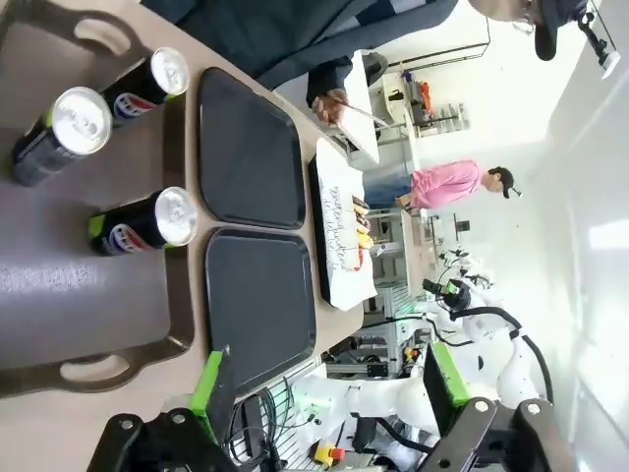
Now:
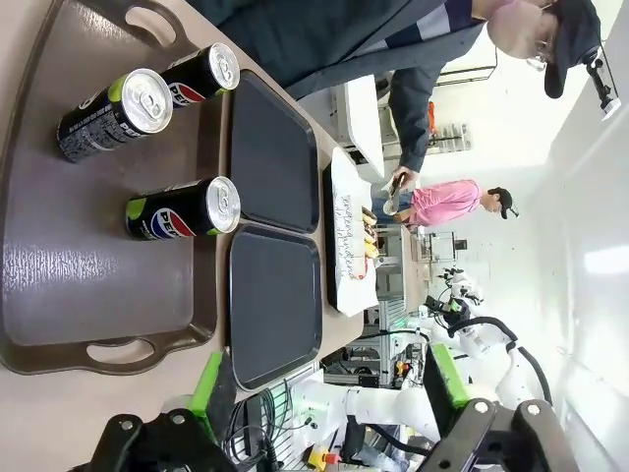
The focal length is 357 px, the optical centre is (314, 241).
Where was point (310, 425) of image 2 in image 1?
[313, 421]
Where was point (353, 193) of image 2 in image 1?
[341, 183]
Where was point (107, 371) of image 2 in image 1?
[80, 389]
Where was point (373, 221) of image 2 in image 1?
[366, 211]
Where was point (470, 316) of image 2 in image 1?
[470, 298]
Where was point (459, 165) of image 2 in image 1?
[458, 145]
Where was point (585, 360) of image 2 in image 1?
[595, 336]
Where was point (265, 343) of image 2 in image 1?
[252, 346]
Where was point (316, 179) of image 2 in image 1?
[301, 172]
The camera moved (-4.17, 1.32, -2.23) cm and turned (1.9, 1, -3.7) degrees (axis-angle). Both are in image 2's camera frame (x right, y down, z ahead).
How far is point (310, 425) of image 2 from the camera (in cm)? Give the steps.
Match in image 1: (313, 421)
Lens distortion: too large to triangulate
Depth ≈ 98.6 cm
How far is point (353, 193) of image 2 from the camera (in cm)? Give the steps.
Match in image 1: (341, 183)
Lens distortion: small
With the camera's turn undone = (341, 183) rotated by (-1.9, -1, 3.7) degrees = (338, 197)
Parallax in x = 338 − 353 = -15 px
Pixels from centre = 338 − 314 = 24 px
Depth = (focal length × move right − pixels from centre × move ahead) / parallax = (357 × (-4.17) − 24 × (-2.23)) / (-15) = (-1488.69 − (-53.52)) / (-15) = -1435.17 / (-15) = 95.7 cm
